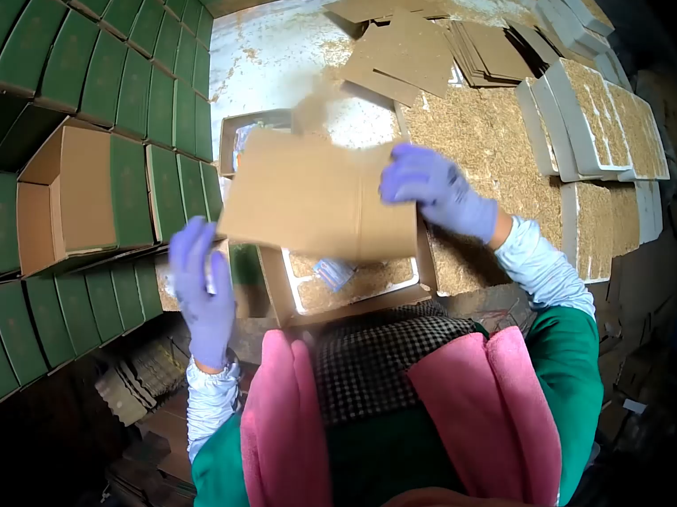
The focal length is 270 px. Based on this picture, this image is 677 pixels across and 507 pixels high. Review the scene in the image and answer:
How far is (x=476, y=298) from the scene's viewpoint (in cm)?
142.0

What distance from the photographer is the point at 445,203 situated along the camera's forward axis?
290mm

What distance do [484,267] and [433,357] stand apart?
0.40 meters

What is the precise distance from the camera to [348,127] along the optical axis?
619mm

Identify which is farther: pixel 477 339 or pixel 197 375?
pixel 197 375

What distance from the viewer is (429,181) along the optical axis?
28.5 centimetres

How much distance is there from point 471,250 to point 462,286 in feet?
0.27

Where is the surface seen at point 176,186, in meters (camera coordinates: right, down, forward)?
(-0.318, -0.135, 0.461)

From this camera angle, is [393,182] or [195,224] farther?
[393,182]

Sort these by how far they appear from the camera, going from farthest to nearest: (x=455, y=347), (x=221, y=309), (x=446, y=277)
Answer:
(x=446, y=277) → (x=221, y=309) → (x=455, y=347)

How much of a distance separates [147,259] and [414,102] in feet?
2.64

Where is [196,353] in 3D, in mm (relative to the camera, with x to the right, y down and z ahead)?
(-175, 128, 292)

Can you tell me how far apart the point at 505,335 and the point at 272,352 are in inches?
9.87

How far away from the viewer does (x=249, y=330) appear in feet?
4.96

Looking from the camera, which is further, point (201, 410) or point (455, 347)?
point (201, 410)

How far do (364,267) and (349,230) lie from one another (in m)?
0.19

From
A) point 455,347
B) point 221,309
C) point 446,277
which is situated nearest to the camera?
point 455,347

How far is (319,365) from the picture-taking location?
29.4 centimetres

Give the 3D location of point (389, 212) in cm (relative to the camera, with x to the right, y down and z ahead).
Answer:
(6.2, -5.0, 32.7)

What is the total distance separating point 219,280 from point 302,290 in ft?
0.70

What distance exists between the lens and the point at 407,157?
31.0 cm

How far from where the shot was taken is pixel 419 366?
257mm

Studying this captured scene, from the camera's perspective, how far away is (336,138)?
0.62 meters
